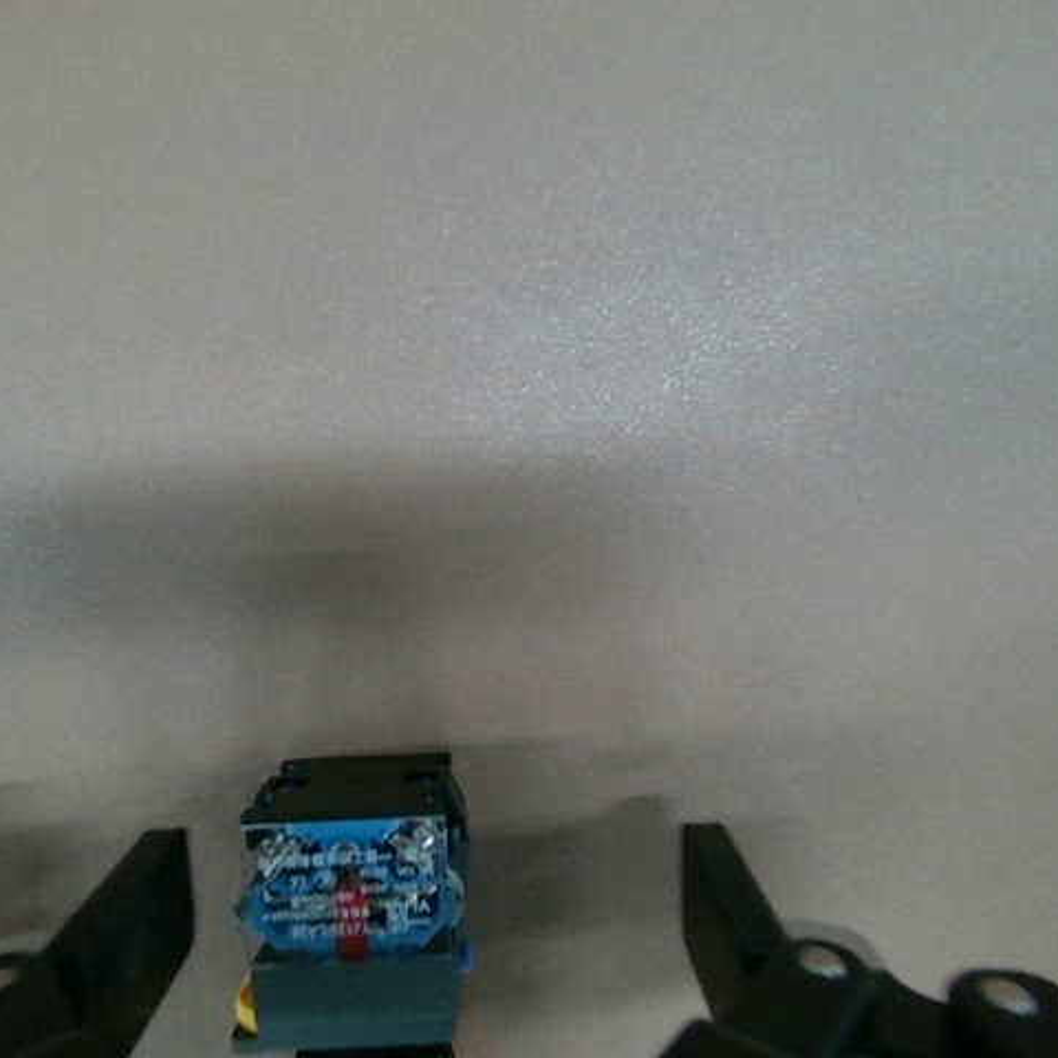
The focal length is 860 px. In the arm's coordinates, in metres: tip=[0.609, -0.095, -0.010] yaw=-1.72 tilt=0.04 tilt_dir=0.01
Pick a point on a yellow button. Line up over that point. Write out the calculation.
Yellow button: pixel (349, 893)
Spot straight below the gripper: (436, 842)
Error right in the image ≈ -0.013 m
Error up in the image ≈ 0.003 m
Image right, in the arm's axes = (cos(yaw), sin(yaw)) = (cos(-1.72), sin(-1.72)) = (-0.149, -0.989)
Image up, in the arm's axes = (-sin(yaw), cos(yaw)) = (0.989, -0.149)
Move = error right × image right + error up × image up = -0.013 × (-0.149, -0.989) + 0.003 × (0.989, -0.149) = (0.005, 0.012) m
Goal = tip + move = (0.609, -0.095) + (0.005, 0.012) = (0.614, -0.083) m
Distance to move = √(0.005² + 0.012²) = 0.013 m
Lined up already (within 0.02 m)? 0.013 < 0.02, so yes
